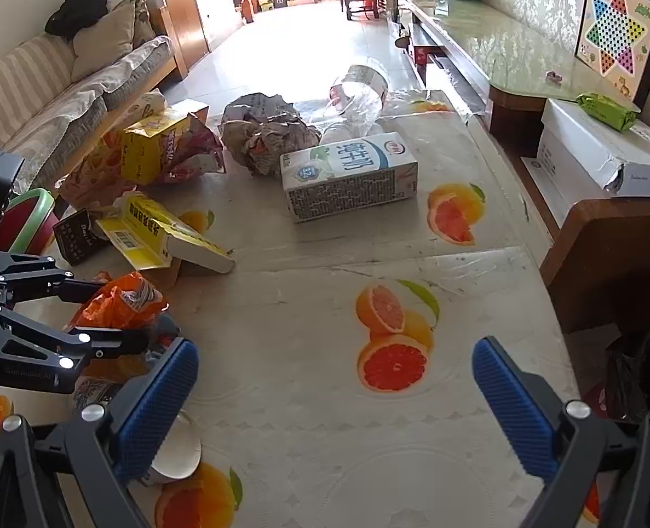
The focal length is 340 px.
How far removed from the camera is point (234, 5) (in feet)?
9.22

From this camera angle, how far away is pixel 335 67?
165.8 centimetres

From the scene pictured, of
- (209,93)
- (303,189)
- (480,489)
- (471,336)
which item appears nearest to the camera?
(480,489)

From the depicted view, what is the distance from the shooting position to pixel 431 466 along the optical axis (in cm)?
15.3

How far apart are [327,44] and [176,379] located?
2.50 m

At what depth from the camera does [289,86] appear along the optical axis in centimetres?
156.2

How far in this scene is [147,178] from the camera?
30.2cm

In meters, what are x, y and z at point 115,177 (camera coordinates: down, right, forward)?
(-0.093, -0.235, 0.315)

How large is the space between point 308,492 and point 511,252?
0.21 m

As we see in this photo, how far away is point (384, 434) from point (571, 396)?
120 mm

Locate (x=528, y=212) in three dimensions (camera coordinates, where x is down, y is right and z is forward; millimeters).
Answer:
(-86, 352, 504)

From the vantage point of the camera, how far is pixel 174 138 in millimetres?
307

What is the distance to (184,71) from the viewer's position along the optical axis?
2.00 m

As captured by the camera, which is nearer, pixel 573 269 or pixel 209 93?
pixel 573 269

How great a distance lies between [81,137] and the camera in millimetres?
1116

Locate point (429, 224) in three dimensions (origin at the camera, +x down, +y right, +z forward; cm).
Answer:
(-3.1, 8.3, 25.9)

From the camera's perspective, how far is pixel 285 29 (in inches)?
100.04

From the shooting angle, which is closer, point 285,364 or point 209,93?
point 285,364

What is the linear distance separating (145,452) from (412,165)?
254 mm

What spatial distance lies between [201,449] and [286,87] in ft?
5.69

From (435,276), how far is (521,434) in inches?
6.45

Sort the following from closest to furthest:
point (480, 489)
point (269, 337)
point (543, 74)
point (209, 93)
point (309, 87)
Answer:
point (480, 489) < point (269, 337) < point (543, 74) < point (309, 87) < point (209, 93)

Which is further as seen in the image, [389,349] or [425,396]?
[389,349]
